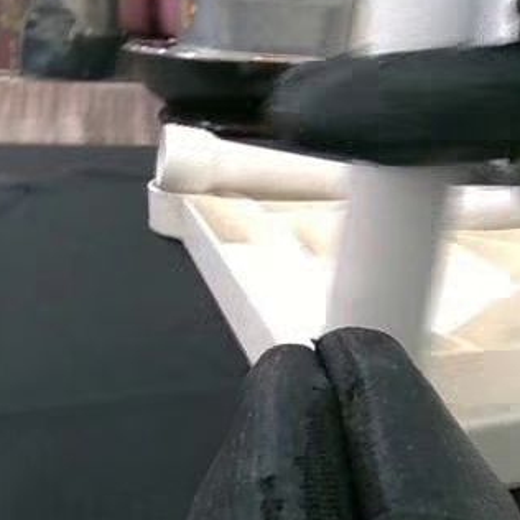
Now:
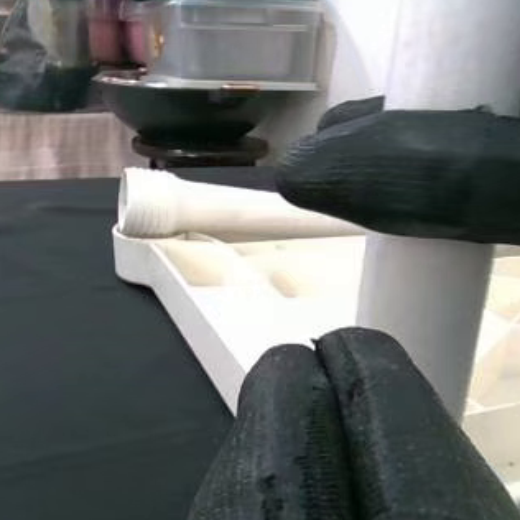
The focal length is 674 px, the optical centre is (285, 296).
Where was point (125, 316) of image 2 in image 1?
[158, 275]
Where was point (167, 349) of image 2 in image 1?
[200, 308]
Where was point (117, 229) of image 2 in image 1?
[153, 184]
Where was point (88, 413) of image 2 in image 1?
[122, 365]
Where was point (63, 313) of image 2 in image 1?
[95, 269]
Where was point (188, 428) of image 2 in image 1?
[223, 384]
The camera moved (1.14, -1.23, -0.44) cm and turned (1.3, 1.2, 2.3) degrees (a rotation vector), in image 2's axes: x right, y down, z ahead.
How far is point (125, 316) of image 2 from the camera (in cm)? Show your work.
In image 1: (158, 275)
Lens distortion: small
With the camera's turn undone = (158, 275) rotated by (-1.3, -1.2, -2.3) degrees = (143, 296)
Disparity in y = 296 - 316 = -20 px
Pixels from centre = 296 - 296 = 0 px
Depth = (focal length * move down - pixels from centre * move ahead) / disparity = (674 * (-1.23) - 0 * (-0.44)) / (-20) = (-829.02 - 0) / (-20) = -829.02 / (-20) = 41.5 cm
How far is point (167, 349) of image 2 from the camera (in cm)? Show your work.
In image 1: (200, 308)
Lens distortion: small
With the camera's turn undone = (200, 308) rotated by (-1.3, -1.2, -2.3) degrees = (186, 327)
Disparity in y = 327 - 349 = -22 px
Pixels from centre = 327 - 296 = 31 px
Depth = (focal length * move down - pixels from centre * move ahead) / disparity = (674 * (-1.23) - 31 * (-0.44)) / (-22) = (-829.02 - (-13.64)) / (-22) = -815.38 / (-22) = 37.1 cm
